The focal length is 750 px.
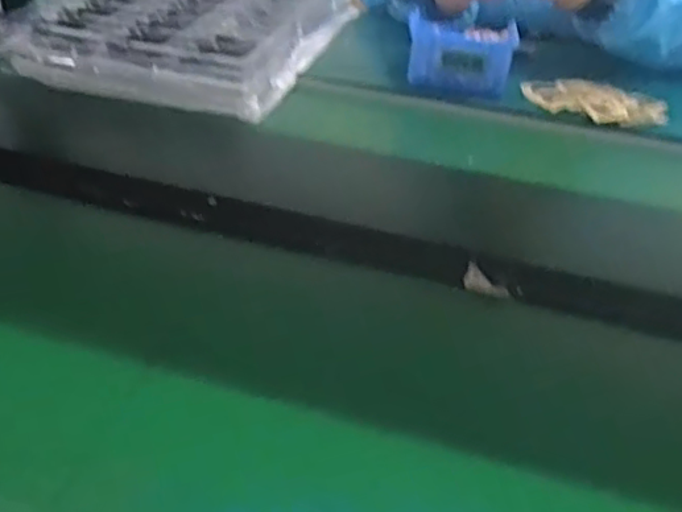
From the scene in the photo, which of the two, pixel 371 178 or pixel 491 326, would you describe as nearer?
pixel 491 326

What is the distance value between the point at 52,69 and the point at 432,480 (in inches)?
25.05

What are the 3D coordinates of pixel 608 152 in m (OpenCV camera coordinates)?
(0.263, -0.102, 0.761)

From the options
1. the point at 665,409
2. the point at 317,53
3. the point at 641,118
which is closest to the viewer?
the point at 665,409

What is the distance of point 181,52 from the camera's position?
799 millimetres

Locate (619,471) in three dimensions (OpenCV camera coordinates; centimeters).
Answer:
(19.6, 15.3, 54.3)

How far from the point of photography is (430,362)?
0.581 meters

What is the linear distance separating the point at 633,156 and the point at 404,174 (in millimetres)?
229

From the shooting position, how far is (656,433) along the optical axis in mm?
539

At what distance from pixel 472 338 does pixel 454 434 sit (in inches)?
2.92

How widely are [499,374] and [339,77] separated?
1.600 feet

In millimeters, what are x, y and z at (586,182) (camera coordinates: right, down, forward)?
(241, -72, 757)

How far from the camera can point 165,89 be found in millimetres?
784

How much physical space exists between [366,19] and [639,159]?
1.718ft

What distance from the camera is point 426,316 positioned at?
586 millimetres

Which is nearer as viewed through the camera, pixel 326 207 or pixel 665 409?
pixel 665 409

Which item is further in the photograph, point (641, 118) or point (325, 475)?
point (641, 118)

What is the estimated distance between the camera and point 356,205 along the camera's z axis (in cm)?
74.6

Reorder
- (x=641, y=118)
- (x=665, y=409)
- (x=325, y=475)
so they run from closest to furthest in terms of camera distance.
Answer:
(x=325, y=475) → (x=665, y=409) → (x=641, y=118)

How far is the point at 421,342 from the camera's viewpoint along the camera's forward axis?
0.583 m

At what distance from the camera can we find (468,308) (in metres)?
0.584

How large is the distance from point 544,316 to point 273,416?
0.245 meters

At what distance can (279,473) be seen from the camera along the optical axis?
0.398 meters
